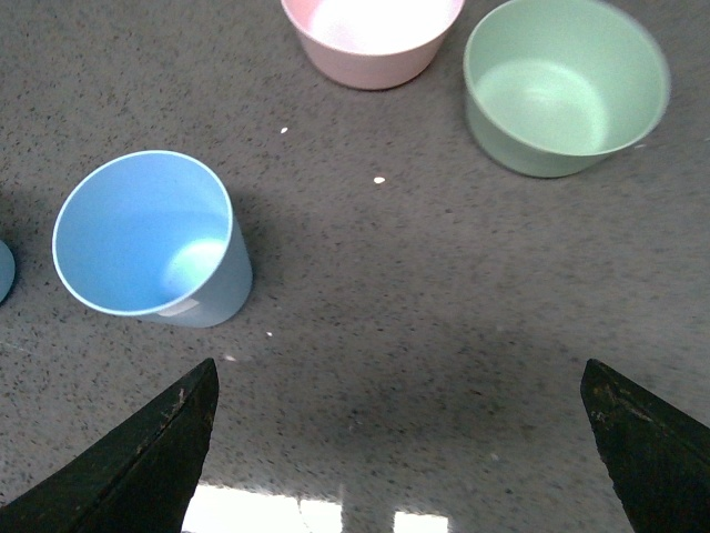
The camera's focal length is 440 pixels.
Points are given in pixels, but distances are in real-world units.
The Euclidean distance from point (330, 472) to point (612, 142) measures 25.3 centimeters.
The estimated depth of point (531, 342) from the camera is 24.8 centimeters.
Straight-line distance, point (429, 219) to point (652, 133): 16.5 centimeters.
